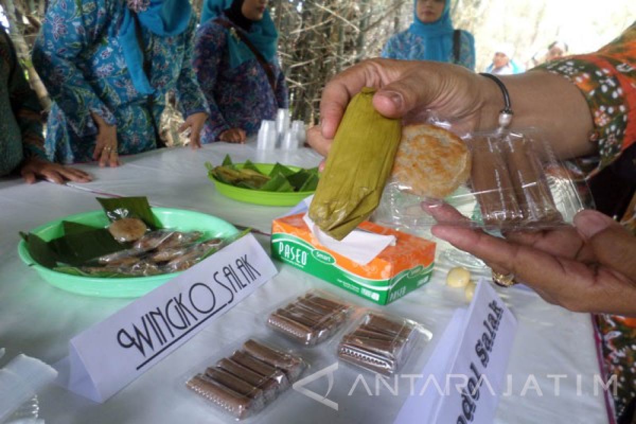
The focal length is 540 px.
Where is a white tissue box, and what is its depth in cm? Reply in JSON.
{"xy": [350, 273], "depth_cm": 63.8}
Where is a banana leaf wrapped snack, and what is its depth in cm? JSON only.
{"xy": [355, 168], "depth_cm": 53.1}
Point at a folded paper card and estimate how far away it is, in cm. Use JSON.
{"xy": [162, 320], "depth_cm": 51.4}
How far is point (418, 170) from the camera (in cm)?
55.0
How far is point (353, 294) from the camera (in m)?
0.646
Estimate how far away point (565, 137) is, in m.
0.701
